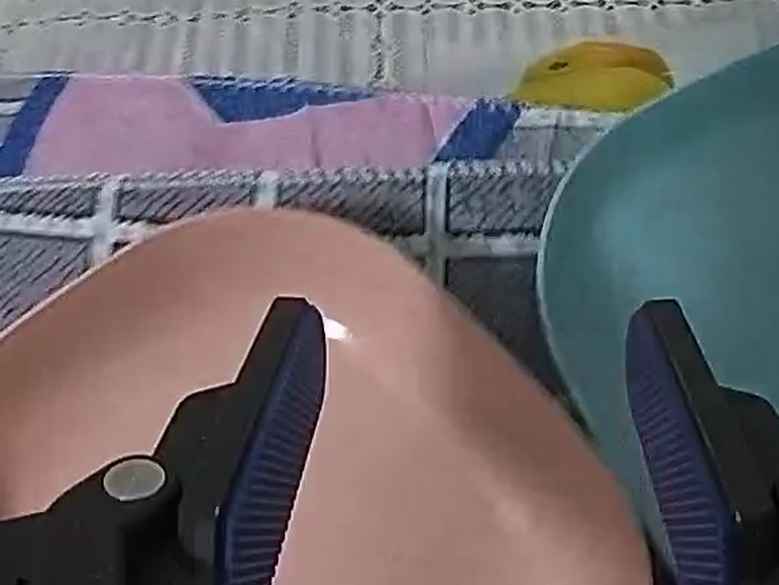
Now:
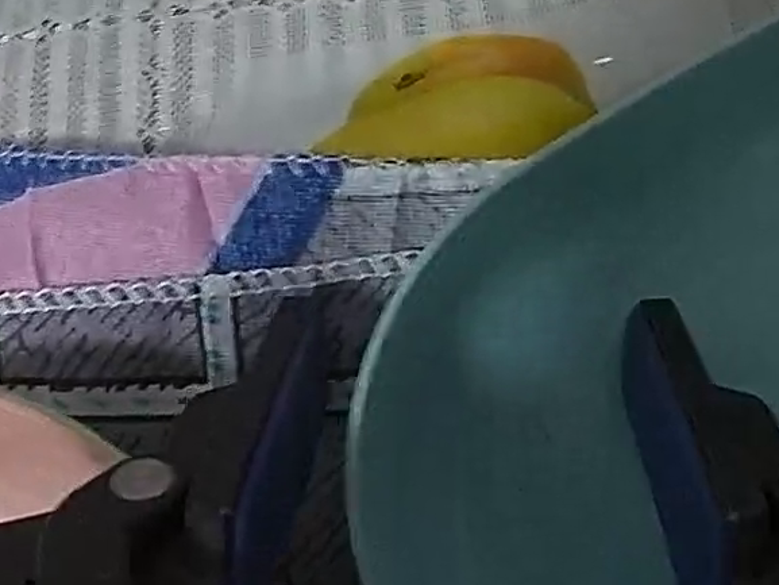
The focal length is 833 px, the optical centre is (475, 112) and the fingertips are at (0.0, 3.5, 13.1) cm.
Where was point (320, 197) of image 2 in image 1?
[505, 125]
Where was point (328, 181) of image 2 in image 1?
[511, 116]
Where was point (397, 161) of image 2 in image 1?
[556, 107]
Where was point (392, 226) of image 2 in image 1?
[548, 145]
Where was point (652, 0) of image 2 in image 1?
[712, 30]
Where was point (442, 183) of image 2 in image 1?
[581, 121]
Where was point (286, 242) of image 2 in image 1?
[484, 148]
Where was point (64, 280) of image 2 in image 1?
[333, 162]
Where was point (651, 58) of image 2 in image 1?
[711, 65]
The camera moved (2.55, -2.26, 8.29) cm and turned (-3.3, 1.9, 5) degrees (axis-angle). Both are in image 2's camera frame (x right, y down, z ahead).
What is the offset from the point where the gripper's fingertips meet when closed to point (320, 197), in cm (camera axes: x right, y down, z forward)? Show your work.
Same point in image 1: (505, 125)
Lens distortion: small
With the camera's turn undone = (505, 125) rotated by (3.3, -1.9, -5) degrees = (476, 76)
Parallax in x = 476 − 320 = 156 px
Pixels from centre = 476 − 475 = 1 px
Depth = (focal length × move right − pixels from centre × move ahead) / parallax = (833 × 2.55 − 1 × 8.29) / 156 = (2124.15 − 8.29) / 156 = 2115.86 / 156 = 13.6 cm
Right of the camera = (x − centre x) × depth / focal length = (320 − 475) × 13.6 / 833 = -2.5 cm
Down from the camera = (y − centre y) × depth / focal length = (197 − 112) × 13.6 / 833 = 1.4 cm
From the fingertips = (right, down, depth) − fingertips = (-2.5, 1.4, 13.6) − (0.0, 3.5, 13.1) = (-2.5, -2.1, 0.5) cm
If I closed now, would that point be between the fingertips? no
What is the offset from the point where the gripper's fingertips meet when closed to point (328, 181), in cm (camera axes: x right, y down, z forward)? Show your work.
Same point in image 1: (511, 116)
Lens distortion: small
With the camera's turn undone = (511, 116) rotated by (3.3, -1.9, -5) degrees = (482, 66)
Parallax in x = 482 − 328 = 154 px
Pixels from centre = 482 − 475 = 7 px
Depth = (focal length × move right − pixels from centre × move ahead) / parallax = (833 × 2.55 − 7 × 8.29) / 154 = (2124.15 − 58.03) / 154 = 2066.12 / 154 = 13.4 cm
Right of the camera = (x − centre x) × depth / focal length = (328 − 475) × 13.4 / 833 = -2.4 cm
Down from the camera = (y − centre y) × depth / focal length = (181 − 112) × 13.4 / 833 = 1.1 cm
From the fingertips = (right, down, depth) − fingertips = (-2.4, 1.1, 13.4) − (0.0, 3.5, 13.1) = (-2.4, -2.4, 0.3) cm
If I closed now, would that point be between the fingertips? no
